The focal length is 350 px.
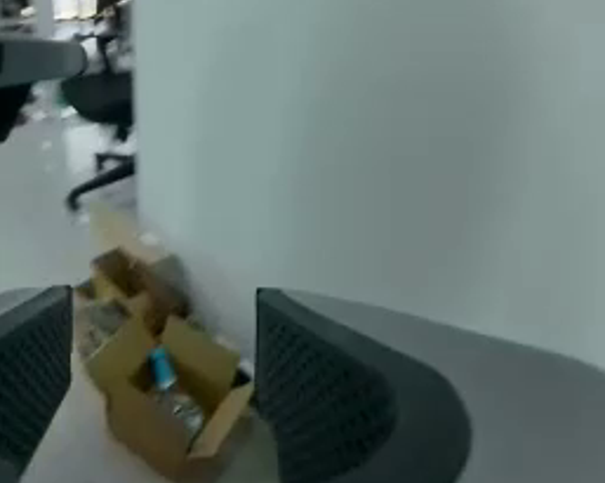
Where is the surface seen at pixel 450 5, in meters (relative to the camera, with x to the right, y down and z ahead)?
(0.168, -0.217, 0.321)

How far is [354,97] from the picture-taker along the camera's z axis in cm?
42.7

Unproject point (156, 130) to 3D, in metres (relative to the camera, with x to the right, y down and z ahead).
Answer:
(-0.294, -0.218, 0.671)

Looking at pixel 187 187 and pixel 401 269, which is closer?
pixel 401 269

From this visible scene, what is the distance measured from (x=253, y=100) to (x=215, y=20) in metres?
0.15

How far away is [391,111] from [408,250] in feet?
0.56

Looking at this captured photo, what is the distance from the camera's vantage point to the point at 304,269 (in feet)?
1.96

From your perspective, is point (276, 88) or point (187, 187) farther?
point (187, 187)

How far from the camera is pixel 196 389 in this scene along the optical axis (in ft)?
2.47

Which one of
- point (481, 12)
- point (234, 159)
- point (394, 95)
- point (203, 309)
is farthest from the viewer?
point (203, 309)

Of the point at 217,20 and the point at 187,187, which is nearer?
the point at 217,20

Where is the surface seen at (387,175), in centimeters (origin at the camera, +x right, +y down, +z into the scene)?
(10.4, -7.5, 45.2)

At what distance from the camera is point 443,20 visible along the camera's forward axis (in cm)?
33.2

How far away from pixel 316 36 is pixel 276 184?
23.2 cm

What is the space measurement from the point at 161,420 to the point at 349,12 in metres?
0.71

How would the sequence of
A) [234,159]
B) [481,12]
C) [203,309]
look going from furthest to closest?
[203,309], [234,159], [481,12]

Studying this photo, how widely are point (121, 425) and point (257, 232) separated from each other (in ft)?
1.54

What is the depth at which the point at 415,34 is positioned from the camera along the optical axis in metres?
0.35

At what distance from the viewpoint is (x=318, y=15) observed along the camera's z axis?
393 millimetres

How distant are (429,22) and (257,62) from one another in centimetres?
24.5

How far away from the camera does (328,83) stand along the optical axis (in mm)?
434

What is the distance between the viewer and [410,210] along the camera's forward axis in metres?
0.46

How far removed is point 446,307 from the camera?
48.6 centimetres
